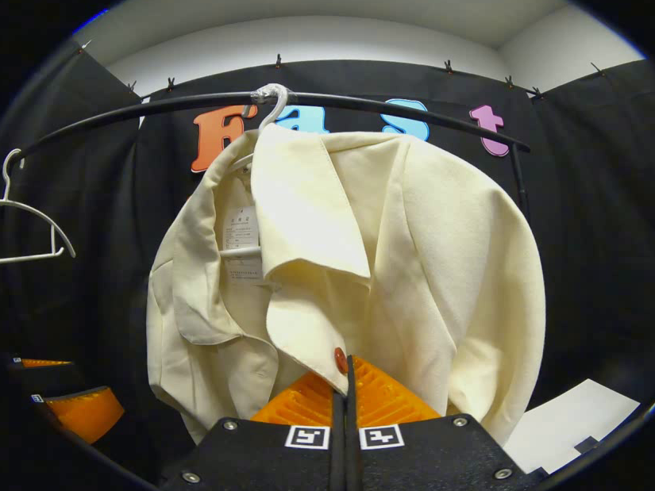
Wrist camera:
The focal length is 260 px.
From the camera, how far is the red button at <340, 359>?
A. 12.6 centimetres B. 36.7 centimetres C. 21.5 centimetres
A. 12.6 centimetres
How far does the jacket at <434, 269> lie from the point of view of this shot?
A. 7.5 centimetres B. 12.9 centimetres
B. 12.9 centimetres
Next, the distance between the jacket at <434, 269> and the red button at <340, 359>.
A. 7.6 centimetres B. 4.8 centimetres
A. 7.6 centimetres
What distance separates the spot at <329, 396> from the camera?
A. 6.1 centimetres B. 3.8 centimetres C. 15.4 centimetres D. 9.7 centimetres
D. 9.7 centimetres
How far does the spot at <456, 272> sit from the spot at <506, 238>?
A. 1.9 centimetres B. 0.9 centimetres C. 9.2 centimetres D. 4.2 centimetres
D. 4.2 centimetres
Of the spot at <506, 238> and the spot at <137, 172>, is the latter farther from the camera?
A. Yes B. No
A. Yes
